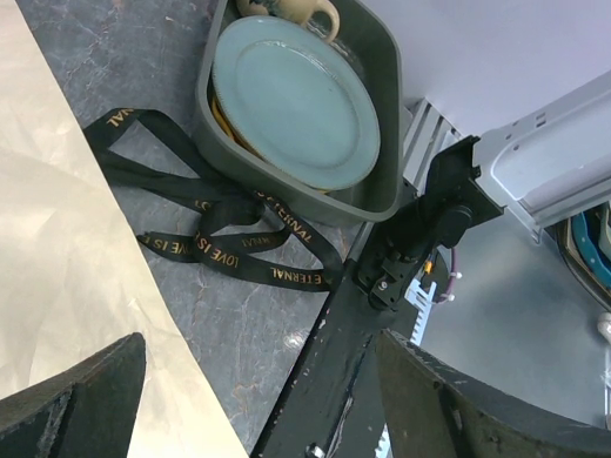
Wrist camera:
> Say how far the tool tip is from the orange-tan paper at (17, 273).
26.7 cm from the fingertips.
> Forward gap along the gripper's pointing direction between gripper tips and the blue-grey plate at (290, 96)?
Something like 41.7 cm.
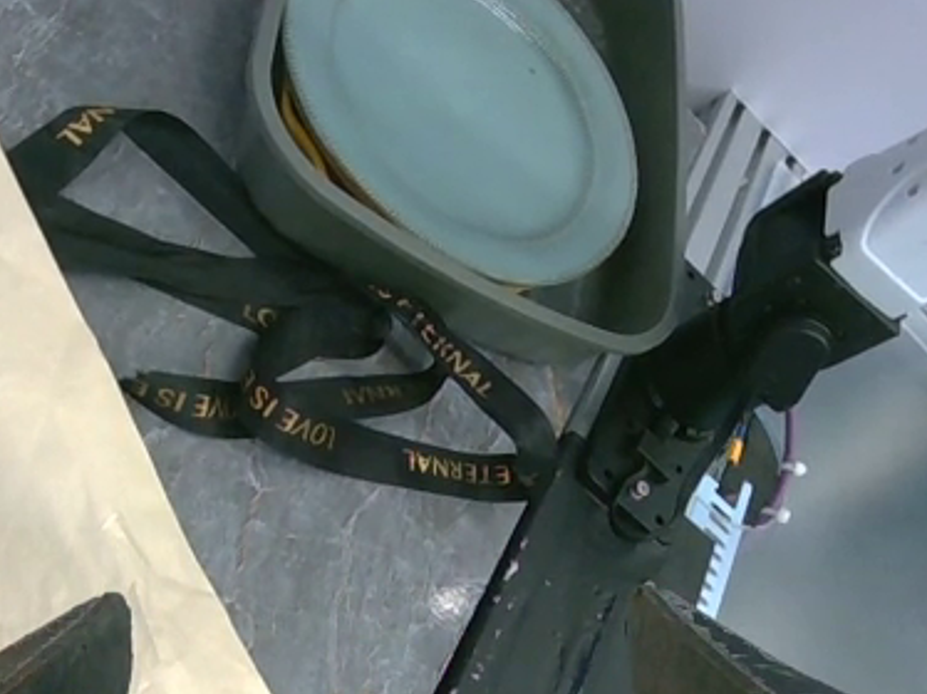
> Say how far the tool tip is from the blue-grey plate at (449, 83).
44.0 cm from the fingertips.
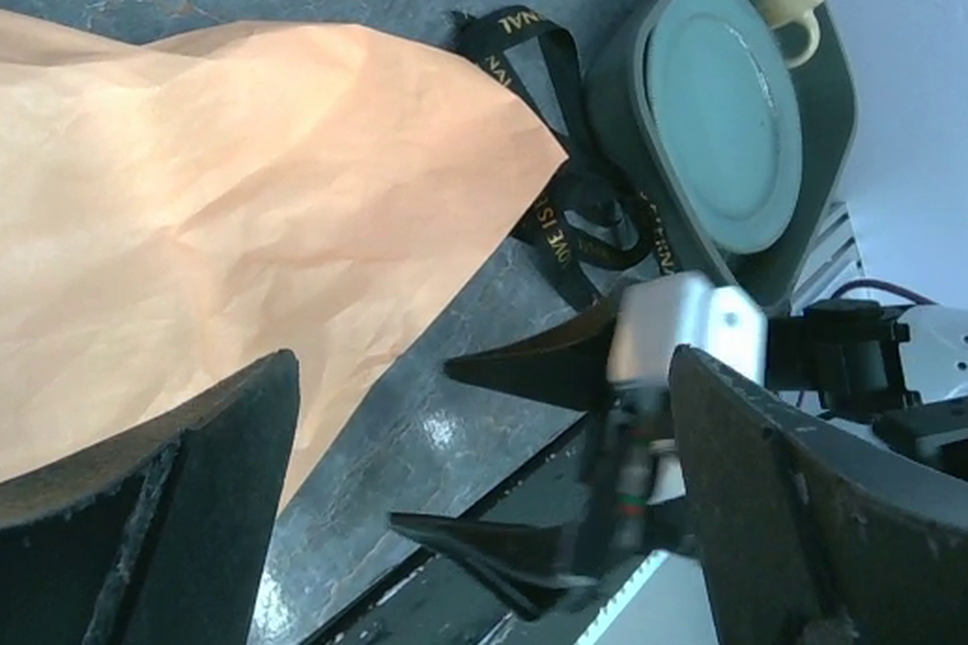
> Say how far the tool tip is from the grey-green tray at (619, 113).
37.4 cm from the fingertips.
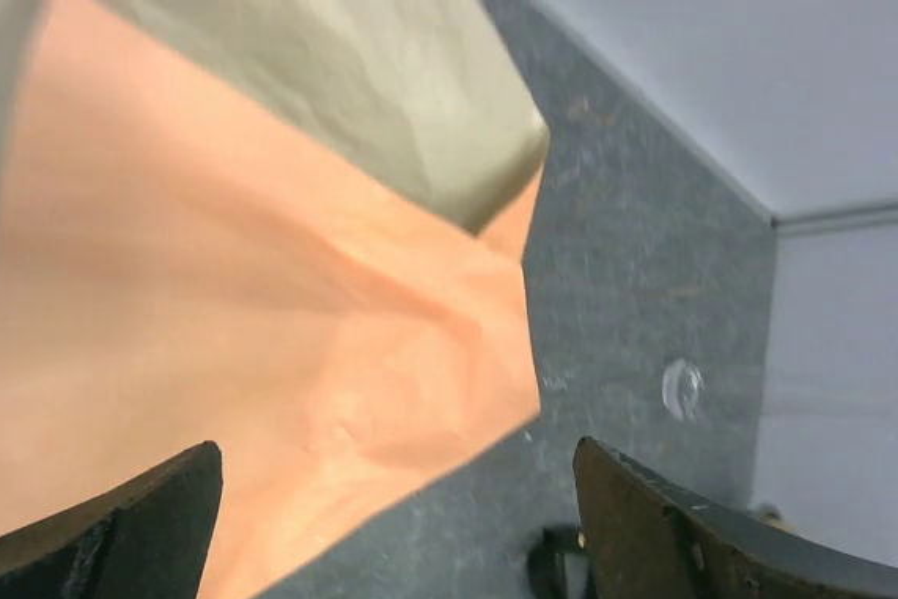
> Say how far the tool tip is from the orange-tan paper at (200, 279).
15.3 cm from the fingertips.
